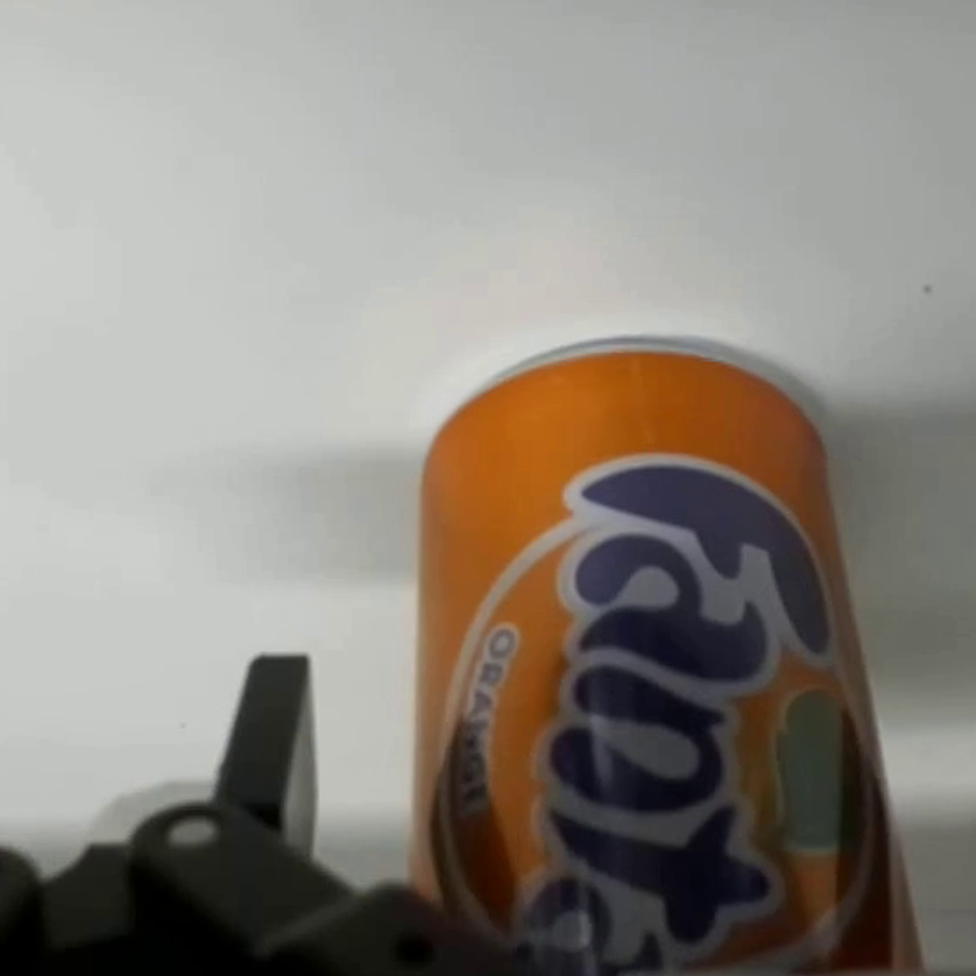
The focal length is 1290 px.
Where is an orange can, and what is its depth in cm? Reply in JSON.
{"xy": [652, 807], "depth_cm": 12.8}
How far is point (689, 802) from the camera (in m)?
0.128
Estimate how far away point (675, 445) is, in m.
0.153
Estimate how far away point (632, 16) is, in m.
0.129
